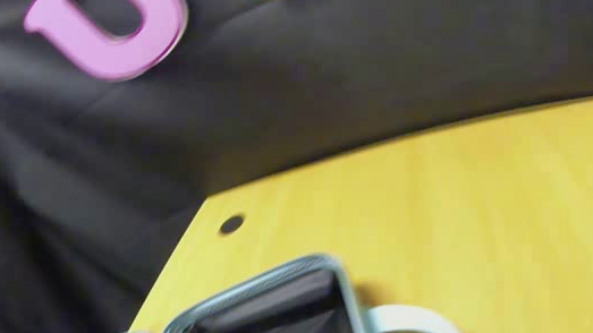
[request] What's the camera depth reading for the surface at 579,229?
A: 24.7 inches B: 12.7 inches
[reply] B: 12.7 inches
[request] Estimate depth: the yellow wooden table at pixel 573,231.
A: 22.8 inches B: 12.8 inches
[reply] B: 12.8 inches
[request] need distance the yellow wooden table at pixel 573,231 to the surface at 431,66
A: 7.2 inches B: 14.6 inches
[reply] B: 14.6 inches
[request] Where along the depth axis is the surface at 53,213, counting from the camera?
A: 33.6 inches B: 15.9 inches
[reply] A: 33.6 inches
